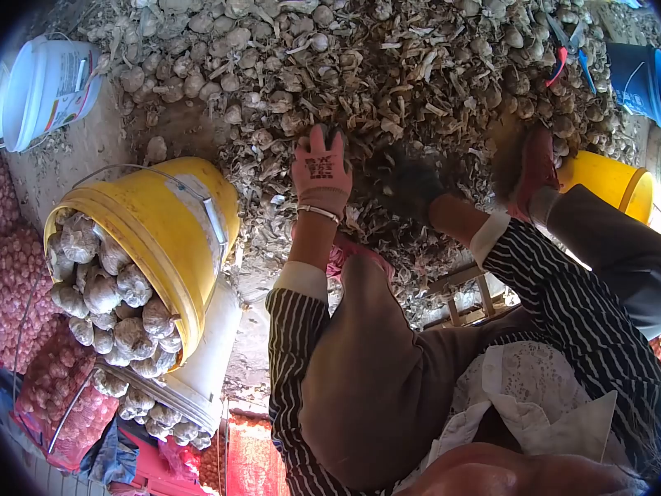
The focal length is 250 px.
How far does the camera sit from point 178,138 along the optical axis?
1.432ft

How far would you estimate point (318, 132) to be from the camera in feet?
1.21

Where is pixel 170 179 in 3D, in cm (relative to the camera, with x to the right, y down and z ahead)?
(-24.2, -10.1, 31.5)

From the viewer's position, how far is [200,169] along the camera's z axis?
1.349 feet

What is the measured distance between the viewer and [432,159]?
46.7 cm

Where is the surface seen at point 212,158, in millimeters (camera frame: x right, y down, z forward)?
(-244, -183, 459)

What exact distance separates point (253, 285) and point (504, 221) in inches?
22.73

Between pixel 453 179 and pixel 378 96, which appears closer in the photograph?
pixel 378 96

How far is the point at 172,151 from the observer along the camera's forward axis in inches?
17.45

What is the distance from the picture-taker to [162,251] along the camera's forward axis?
22.4 cm

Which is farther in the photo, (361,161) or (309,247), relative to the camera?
(361,161)

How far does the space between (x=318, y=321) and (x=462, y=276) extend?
454 mm

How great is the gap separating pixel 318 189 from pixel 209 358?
1.338 feet

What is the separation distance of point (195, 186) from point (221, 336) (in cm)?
35.0

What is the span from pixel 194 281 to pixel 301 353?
17.0 cm

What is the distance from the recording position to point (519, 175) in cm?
46.0

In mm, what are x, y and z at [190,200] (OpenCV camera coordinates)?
(-207, -69, 329)

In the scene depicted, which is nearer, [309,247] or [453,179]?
[309,247]

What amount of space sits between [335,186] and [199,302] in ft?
0.82

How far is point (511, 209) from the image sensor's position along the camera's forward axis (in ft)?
1.55

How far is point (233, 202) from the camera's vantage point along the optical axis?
18.61 inches
